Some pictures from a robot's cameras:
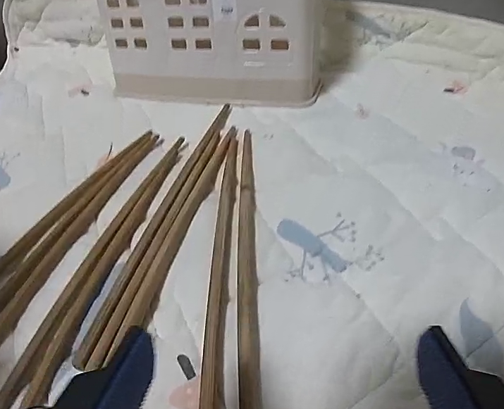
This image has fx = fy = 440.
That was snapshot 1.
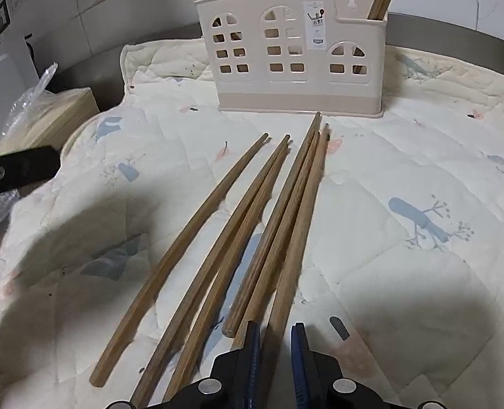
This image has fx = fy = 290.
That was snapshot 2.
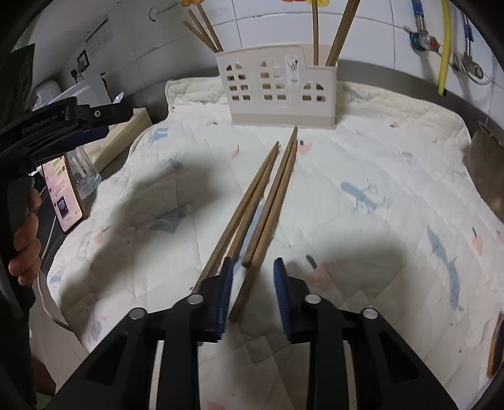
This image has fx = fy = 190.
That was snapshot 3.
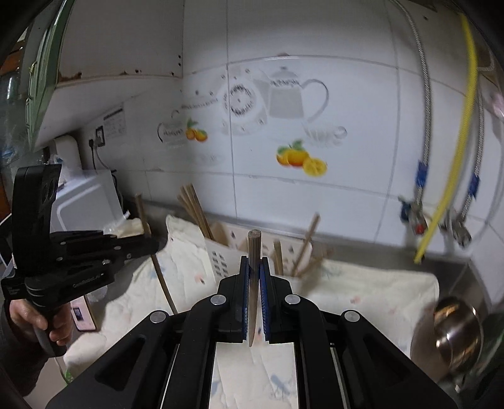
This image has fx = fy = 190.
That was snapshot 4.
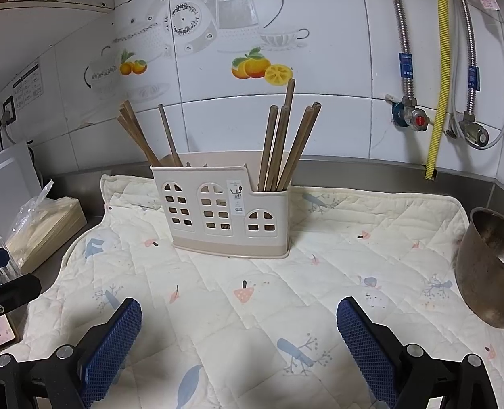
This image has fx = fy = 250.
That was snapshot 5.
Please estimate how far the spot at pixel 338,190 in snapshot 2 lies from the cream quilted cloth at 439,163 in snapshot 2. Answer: 10.1 cm
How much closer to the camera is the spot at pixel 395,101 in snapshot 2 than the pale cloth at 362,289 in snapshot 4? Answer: 4.8 cm
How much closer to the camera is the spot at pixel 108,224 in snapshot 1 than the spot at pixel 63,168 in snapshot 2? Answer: 6.2 cm
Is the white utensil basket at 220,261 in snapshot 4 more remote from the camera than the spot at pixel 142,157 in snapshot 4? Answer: no
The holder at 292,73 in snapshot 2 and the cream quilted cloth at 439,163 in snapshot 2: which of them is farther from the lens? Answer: the holder
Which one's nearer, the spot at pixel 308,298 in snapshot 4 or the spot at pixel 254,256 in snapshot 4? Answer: the spot at pixel 254,256 in snapshot 4
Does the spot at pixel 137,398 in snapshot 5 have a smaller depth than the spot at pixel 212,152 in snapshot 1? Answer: yes
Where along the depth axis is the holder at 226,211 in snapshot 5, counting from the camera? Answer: 33.2 cm
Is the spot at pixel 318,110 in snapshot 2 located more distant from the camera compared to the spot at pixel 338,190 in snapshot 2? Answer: yes
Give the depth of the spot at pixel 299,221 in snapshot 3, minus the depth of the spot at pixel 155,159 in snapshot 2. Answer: -10.5 cm
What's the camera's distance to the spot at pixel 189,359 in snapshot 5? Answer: 21.6 cm
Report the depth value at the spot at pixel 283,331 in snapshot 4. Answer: 6.6 cm
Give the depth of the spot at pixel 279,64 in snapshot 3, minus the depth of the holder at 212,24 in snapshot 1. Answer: -9.8 cm
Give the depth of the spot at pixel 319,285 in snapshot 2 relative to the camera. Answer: 14.1 cm
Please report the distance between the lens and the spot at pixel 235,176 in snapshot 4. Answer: 42.7 cm
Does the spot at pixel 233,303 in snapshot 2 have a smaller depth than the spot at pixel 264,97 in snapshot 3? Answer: yes
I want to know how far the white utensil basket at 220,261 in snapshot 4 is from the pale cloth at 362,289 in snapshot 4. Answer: 31.6 cm
